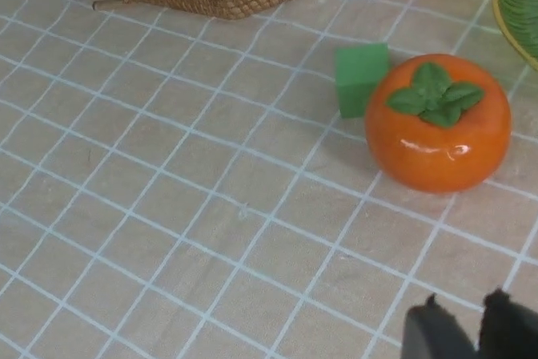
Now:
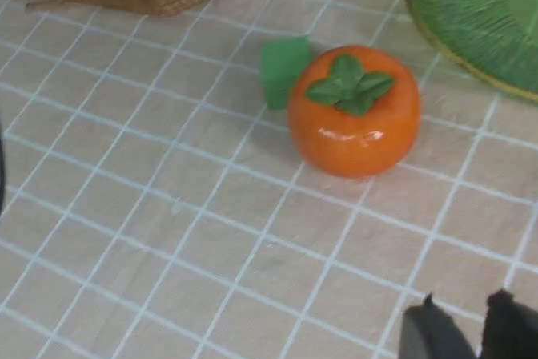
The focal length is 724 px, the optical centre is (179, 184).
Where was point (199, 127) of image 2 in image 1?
[269, 132]
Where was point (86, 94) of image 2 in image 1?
[151, 94]
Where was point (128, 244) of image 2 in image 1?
[193, 248]
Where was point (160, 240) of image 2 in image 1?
[226, 246]
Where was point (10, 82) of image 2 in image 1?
[74, 79]
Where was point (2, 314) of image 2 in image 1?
[62, 310]
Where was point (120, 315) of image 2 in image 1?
[183, 319]
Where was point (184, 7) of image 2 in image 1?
[256, 10]
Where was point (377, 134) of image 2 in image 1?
[464, 148]
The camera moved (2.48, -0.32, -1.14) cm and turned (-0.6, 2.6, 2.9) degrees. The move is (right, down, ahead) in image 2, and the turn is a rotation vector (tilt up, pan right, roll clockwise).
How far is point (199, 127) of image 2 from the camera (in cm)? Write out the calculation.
Match in image 1: (269, 132)
Lens distortion: small
With the camera's turn undone = (269, 132) rotated by (0.6, -2.6, -2.9) degrees = (233, 121)
Parallax in x = 233 - 199 = 34 px
Pixels from centre = 233 - 179 = 54 px
Depth = (focal length × move right - pixels from centre × move ahead) / parallax = (724 × 2.48 - 54 × (-1.14)) / 34 = (1795.52 - (-61.56)) / 34 = 1857.08 / 34 = 54.6 cm
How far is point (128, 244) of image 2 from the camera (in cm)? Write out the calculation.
Match in image 1: (193, 248)
Lens distortion: small
With the camera's turn undone = (193, 248) rotated by (0.6, -2.6, -2.9) degrees = (163, 240)
Parallax in x = 163 - 128 = 35 px
Pixels from centre = 163 - 179 = -16 px
Depth = (focal length × move right - pixels from centre × move ahead) / parallax = (724 × 2.48 - (-16) × (-1.14)) / 35 = (1795.52 - 18.24) / 35 = 1777.28 / 35 = 50.8 cm
